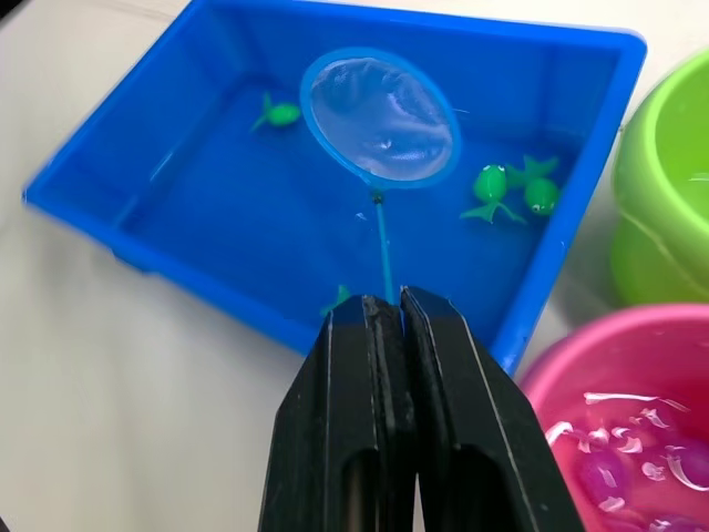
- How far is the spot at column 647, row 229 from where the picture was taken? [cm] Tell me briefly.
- The spot at column 647, row 229 sits 15.6 cm from the camera.
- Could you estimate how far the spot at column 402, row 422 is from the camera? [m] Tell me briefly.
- The range from the camera to the spot at column 402, row 422 is 0.060 m.
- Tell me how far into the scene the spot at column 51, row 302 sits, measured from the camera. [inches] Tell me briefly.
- Along the camera's viewing axis, the spot at column 51, row 302 is 12.0 in out.
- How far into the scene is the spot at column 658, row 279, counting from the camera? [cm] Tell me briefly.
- The spot at column 658, row 279 is at a depth of 17.0 cm.
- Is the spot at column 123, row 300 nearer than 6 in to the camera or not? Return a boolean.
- false
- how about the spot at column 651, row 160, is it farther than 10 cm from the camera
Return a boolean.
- true
